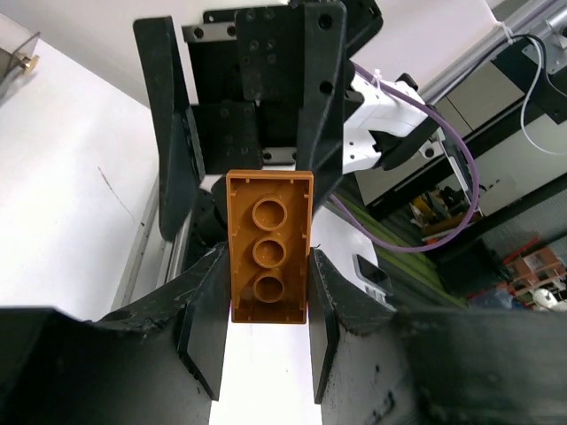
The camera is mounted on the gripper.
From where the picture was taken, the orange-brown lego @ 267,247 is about 5.4 inches away.
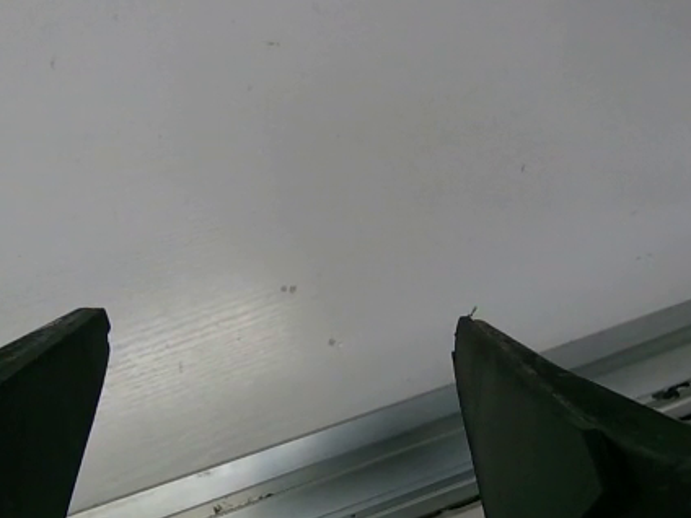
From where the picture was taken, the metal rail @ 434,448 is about 14.9 inches away.
